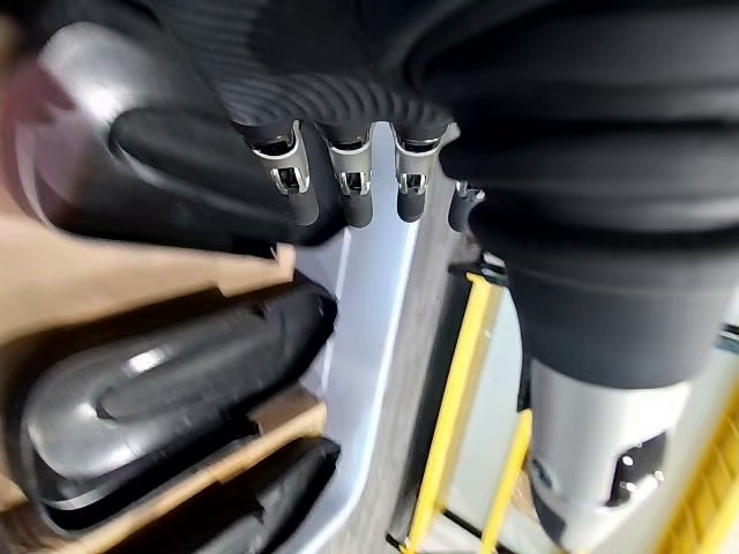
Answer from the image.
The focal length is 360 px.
[request] What's the depth of point x=89, y=316 in this frame? I need it in centimeters.
[reply] Somewhere near 27.0 centimeters.
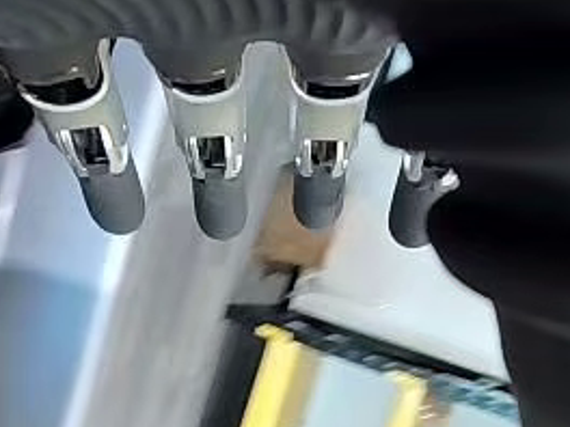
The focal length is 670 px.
[request] What's the depth of point x=74, y=130 in this frame? I need it in centimeters.
[reply] Somewhere near 14.8 centimeters.
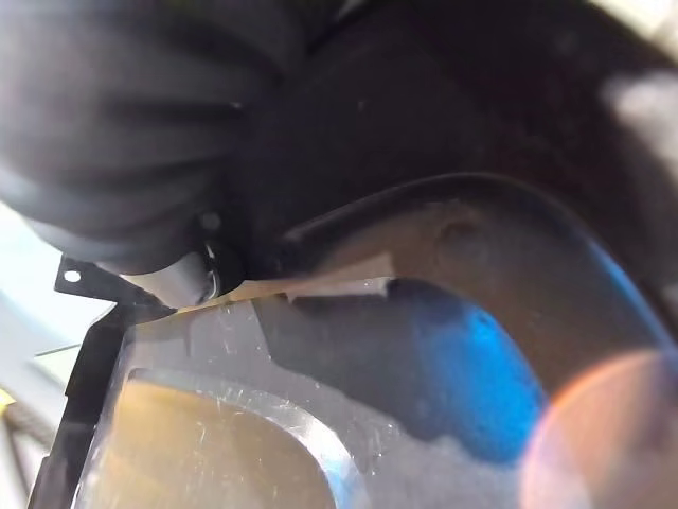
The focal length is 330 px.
[request] What's the depth of point x=629, y=350 in this frame? I need it in centimeters.
[reply] Somewhere near 6.3 centimeters.
